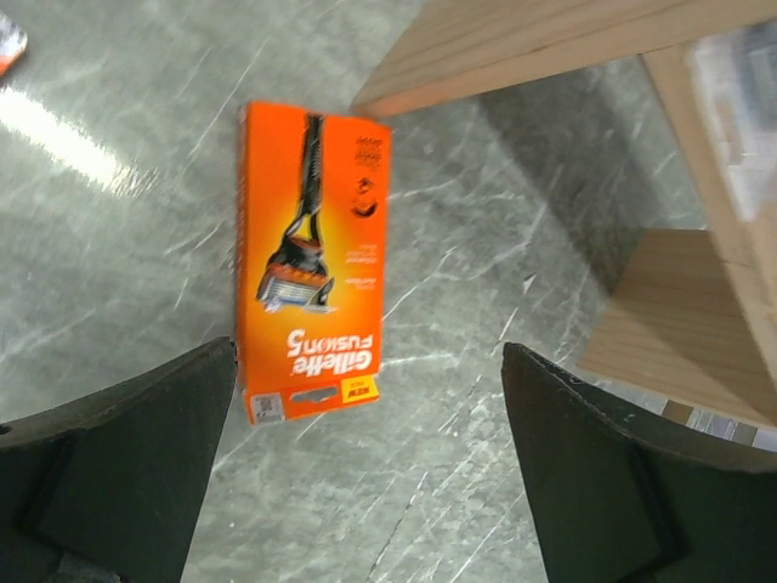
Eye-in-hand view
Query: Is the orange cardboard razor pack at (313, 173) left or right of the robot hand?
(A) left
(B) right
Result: A
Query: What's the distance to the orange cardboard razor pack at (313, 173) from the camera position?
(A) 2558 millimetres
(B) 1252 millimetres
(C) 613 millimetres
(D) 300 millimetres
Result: D
